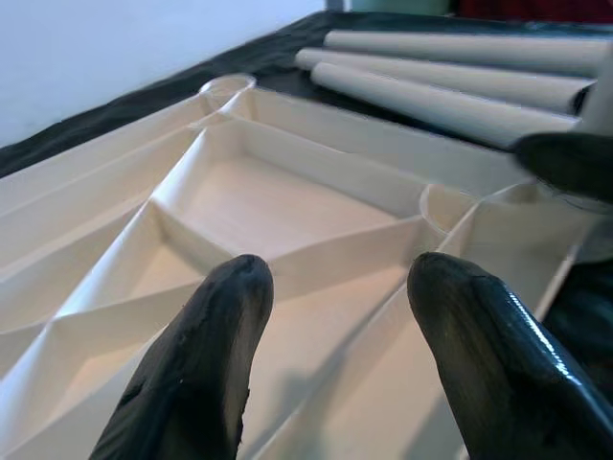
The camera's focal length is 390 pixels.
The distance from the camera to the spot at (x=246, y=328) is 8.1 cm.
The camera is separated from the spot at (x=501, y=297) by 6.9 cm.
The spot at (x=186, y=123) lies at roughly 33.5 cm from the camera.
